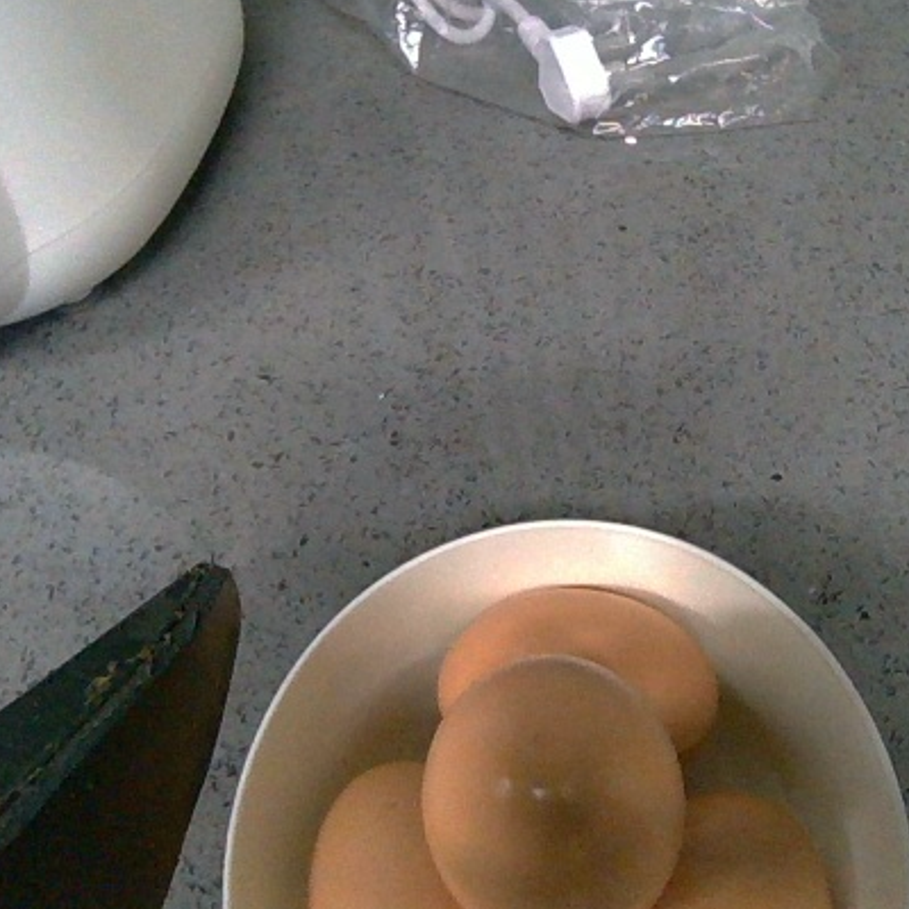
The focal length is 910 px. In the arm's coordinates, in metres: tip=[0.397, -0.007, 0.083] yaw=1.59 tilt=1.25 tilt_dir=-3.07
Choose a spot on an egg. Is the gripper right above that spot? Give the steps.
Egg: at (555, 782)
Going straight down, the gripper lands at: (611, 738)
Error right in the image ≈ -0.008 m
Error up in the image ≈ -0.006 m
Image right, in the arm's axes = (cos(yaw), sin(yaw)) = (cos(1.59), sin(1.59)) = (-0.019, 1.000)
Image up, in the arm's axes = (-sin(yaw), cos(yaw)) = (-1.000, -0.019)
Move = error right × image right + error up × image up = -0.008 × (-0.019, 1.000) + (-0.006) × (-1.000, -0.019) = (0.006, -0.008) m
Target = tip + move = (0.397, -0.007) + (0.006, -0.008) = (0.403, -0.015) m
Length of the move = √(0.006² + (-0.008)²) = 0.010 m
Lined up (within 0.02 m)? 0.010 < 0.02, so yes
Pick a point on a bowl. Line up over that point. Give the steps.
Bowl: at (794, 737)
Going straight down, the gripper lands at: (611, 738)
Error right in the image ≈ 0.034 m
Error up in the image ≈ 0.015 m
Image right, in the arm's axes = (cos(yaw), sin(yaw)) = (cos(1.59), sin(1.59)) = (-0.019, 1.000)
Image up, in the arm's axes = (-sin(yaw), cos(yaw)) = (-1.000, -0.019)
Move = error right × image right + error up × image up = 0.034 × (-0.019, 1.000) + 0.015 × (-1.000, -0.019) = (-0.016, 0.034) m
Target = tip + move = (0.397, -0.007) + (-0.016, 0.034) = (0.381, 0.027) m
Length of the move = √((-0.016)² + 0.034²) = 0.038 m
Lined up to begin with (within 0.02 m)? 0.038 ≥ 0.02, so no
